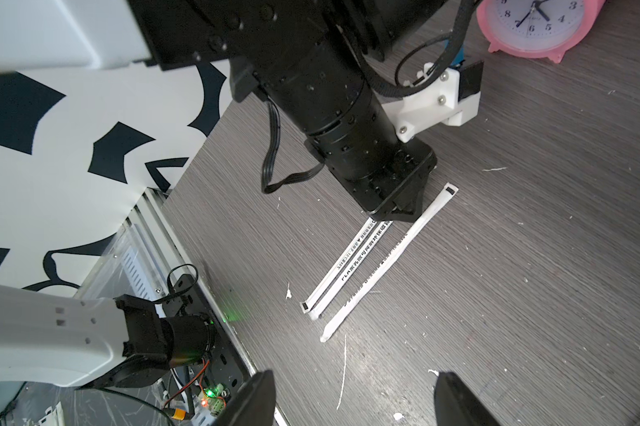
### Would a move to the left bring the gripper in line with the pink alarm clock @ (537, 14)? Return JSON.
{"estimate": false}

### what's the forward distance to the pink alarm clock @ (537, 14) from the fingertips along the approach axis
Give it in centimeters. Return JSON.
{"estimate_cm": 25.8}

